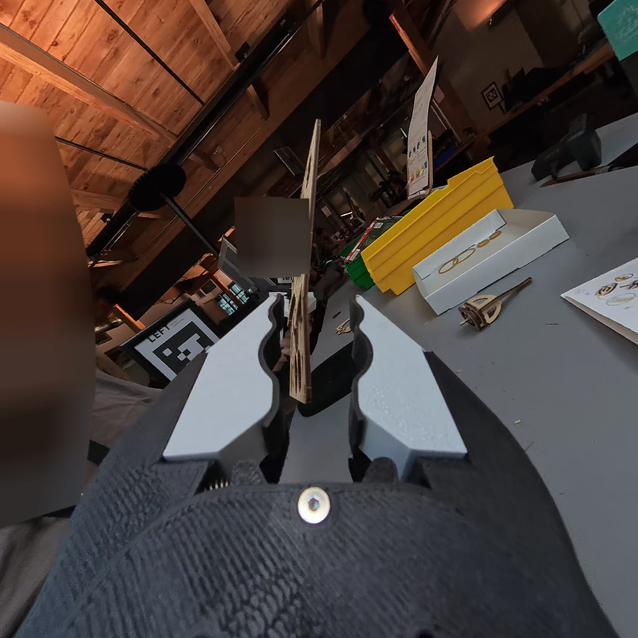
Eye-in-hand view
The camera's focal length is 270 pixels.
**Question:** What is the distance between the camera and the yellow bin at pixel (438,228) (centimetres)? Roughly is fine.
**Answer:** I'd say 51 cm.

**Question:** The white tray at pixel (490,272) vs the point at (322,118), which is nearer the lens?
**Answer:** Going with the white tray at pixel (490,272).

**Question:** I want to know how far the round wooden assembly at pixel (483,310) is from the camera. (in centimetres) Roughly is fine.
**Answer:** About 29 cm from the camera.

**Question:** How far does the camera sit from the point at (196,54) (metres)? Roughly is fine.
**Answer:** Roughly 3.00 m from the viewpoint.

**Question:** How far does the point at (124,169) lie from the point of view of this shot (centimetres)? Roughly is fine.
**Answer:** I'd estimate 363 cm.

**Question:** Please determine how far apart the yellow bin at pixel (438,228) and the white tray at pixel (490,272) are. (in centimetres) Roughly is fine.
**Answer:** About 21 cm, straight-line.

